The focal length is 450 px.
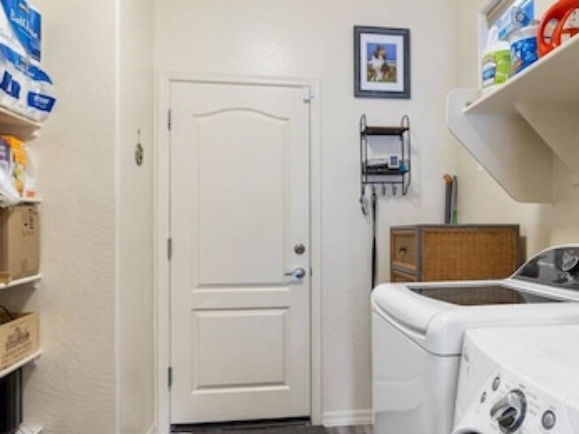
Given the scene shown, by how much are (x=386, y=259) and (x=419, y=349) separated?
172 cm

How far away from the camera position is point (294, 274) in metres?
2.65

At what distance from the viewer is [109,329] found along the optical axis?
6.65 feet

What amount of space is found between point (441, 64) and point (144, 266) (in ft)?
6.86

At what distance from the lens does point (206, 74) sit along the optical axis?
8.71ft

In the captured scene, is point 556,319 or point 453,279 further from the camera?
point 453,279

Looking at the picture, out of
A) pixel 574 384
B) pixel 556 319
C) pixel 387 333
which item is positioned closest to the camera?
pixel 574 384

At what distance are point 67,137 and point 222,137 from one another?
33.9 inches

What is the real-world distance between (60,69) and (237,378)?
1.80m

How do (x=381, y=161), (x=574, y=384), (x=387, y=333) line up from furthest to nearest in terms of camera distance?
1. (x=381, y=161)
2. (x=387, y=333)
3. (x=574, y=384)

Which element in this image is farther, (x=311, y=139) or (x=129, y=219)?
(x=311, y=139)

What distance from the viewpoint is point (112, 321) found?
202cm

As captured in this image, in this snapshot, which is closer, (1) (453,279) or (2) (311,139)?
(1) (453,279)

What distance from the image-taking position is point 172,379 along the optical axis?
2640 millimetres

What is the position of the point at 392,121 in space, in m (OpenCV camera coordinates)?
(0.64, -0.59, 2.67)

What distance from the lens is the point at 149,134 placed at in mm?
2572

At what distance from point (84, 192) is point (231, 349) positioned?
1196 mm

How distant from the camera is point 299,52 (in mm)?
2674

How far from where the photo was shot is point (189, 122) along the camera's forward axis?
267 centimetres

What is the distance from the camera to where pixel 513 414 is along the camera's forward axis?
58 cm

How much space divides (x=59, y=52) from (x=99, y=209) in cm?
68

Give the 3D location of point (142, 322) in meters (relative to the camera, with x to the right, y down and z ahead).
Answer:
(-0.73, 0.54, 2.41)

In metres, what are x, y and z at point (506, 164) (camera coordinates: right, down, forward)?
(0.81, -0.20, 1.56)
